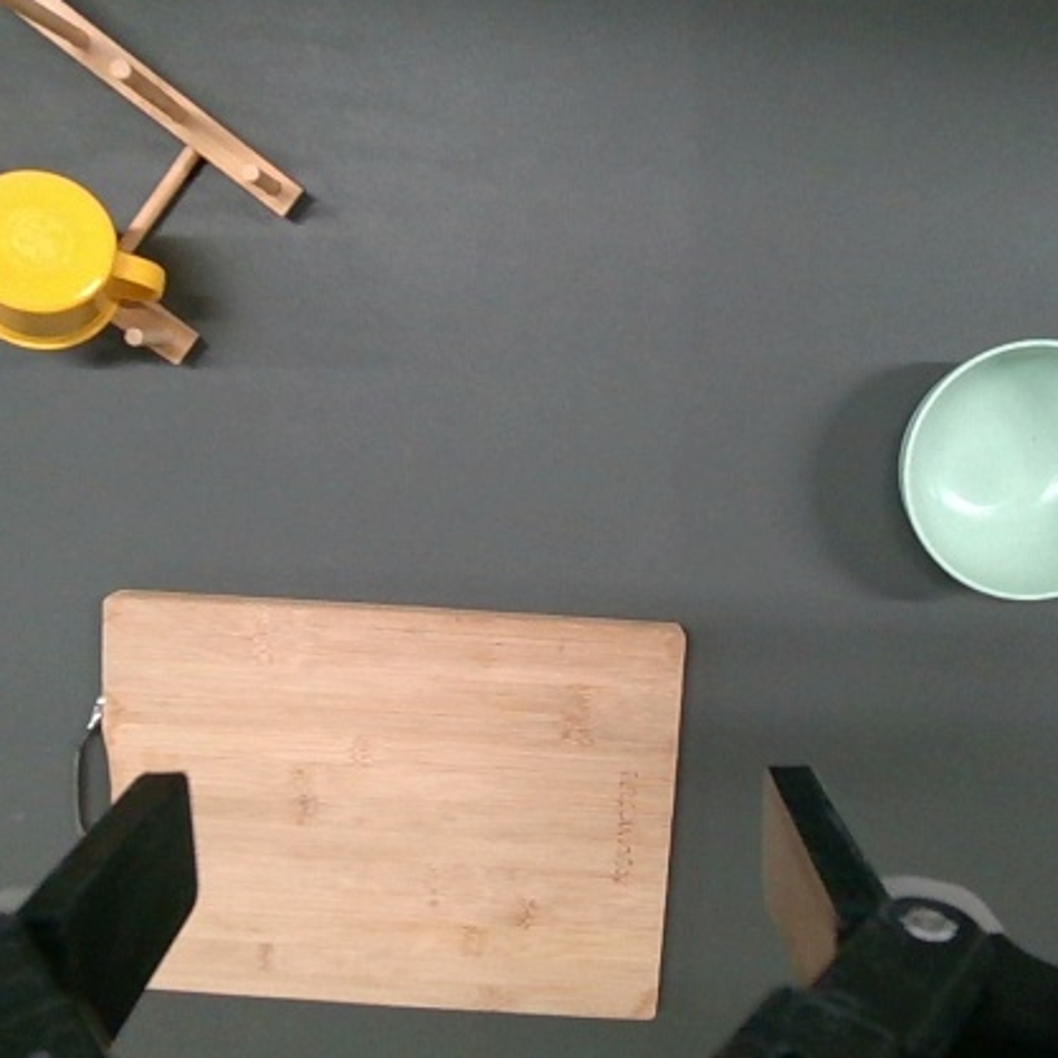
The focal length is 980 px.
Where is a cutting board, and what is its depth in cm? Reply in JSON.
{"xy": [431, 790], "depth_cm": 56.6}
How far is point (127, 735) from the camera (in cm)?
56.7
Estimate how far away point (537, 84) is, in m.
0.537
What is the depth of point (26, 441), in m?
0.560
